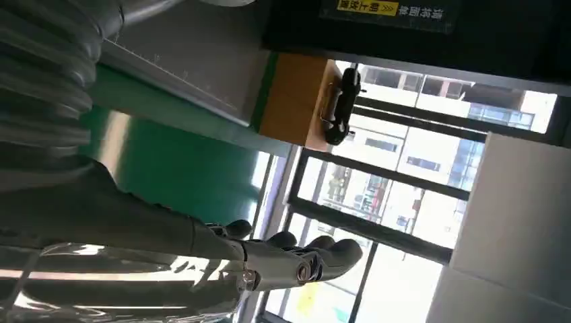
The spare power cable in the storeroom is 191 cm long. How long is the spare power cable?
The spare power cable is 191 cm long.
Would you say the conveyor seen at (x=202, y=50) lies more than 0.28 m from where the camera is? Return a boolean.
true
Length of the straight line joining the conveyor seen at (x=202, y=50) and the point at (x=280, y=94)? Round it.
0.3 m
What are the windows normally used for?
letting in daylight
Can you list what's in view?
A robot hand, a ribbed grey sleeve, a green surface, a brown box-like object with a black item against it, a white panel and some windows.
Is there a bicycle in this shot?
No, there's no bicycle in view.
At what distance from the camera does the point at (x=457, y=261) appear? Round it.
2.2 m
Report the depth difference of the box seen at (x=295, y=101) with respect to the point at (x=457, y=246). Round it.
-1.6 m
